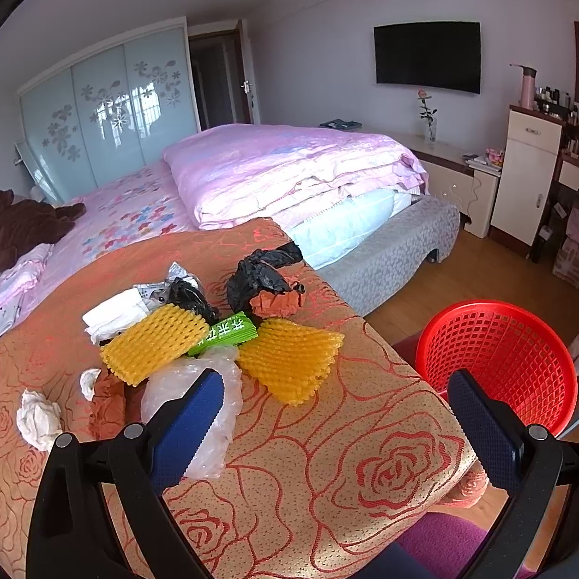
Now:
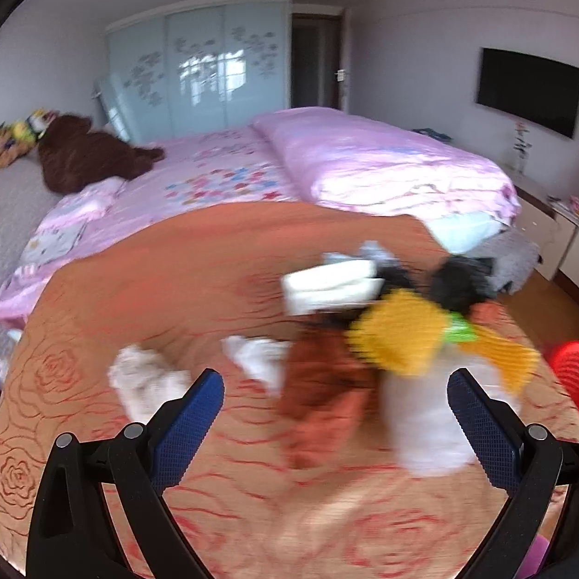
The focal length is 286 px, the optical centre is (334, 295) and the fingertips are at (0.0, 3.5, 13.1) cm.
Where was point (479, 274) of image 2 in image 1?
[260, 267]
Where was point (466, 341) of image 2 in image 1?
[245, 340]
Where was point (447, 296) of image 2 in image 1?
[239, 296]
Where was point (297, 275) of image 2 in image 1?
[88, 314]
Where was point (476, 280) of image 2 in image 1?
[253, 274]
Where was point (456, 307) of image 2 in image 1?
[243, 306]
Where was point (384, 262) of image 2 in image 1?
[173, 281]
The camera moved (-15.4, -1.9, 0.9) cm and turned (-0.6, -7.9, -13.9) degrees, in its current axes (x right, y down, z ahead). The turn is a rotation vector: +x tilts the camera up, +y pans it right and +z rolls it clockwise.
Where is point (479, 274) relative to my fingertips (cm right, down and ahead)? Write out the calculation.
Same point in image 1: (260, 267)
Lens distortion: too large to triangulate
Depth ≈ 23.0 cm
Right of the camera ≈ 12.9 cm
Down from the camera ≈ -1.8 cm
Offset = (right, down, depth) - fingertips = (12.9, -1.8, 23.0) - (0.0, 3.5, 13.1) = (12.9, -5.3, 9.9) cm
Between the fingers? no
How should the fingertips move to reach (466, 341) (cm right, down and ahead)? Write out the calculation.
Same point in image 1: (245, 340)
Lens distortion: too large to triangulate
Depth ≈ 22.0 cm
Right of the camera ≈ 11.2 cm
Down from the camera ≈ 3.9 cm
Offset = (right, down, depth) - fingertips = (11.2, 3.9, 22.0) - (0.0, 3.5, 13.1) = (11.2, 0.4, 8.9) cm
Between the fingers? no
